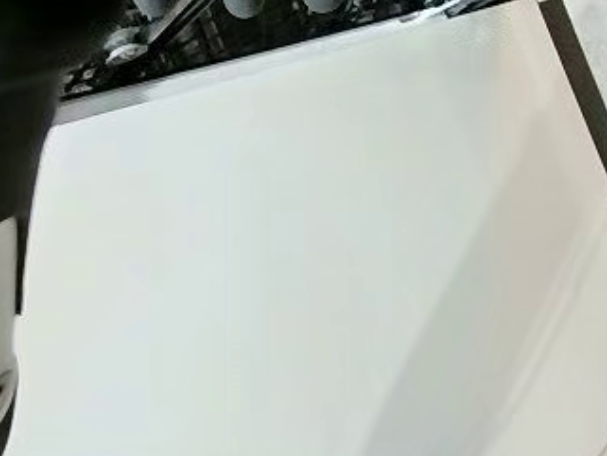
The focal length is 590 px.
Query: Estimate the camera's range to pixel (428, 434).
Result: Approximately 21.5 inches
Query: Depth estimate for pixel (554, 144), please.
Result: Approximately 27.9 inches
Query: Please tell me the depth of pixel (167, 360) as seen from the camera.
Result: Approximately 16.5 inches
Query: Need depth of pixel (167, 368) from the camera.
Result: Approximately 16.5 inches
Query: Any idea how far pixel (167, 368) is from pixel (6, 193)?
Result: Approximately 14.8 inches
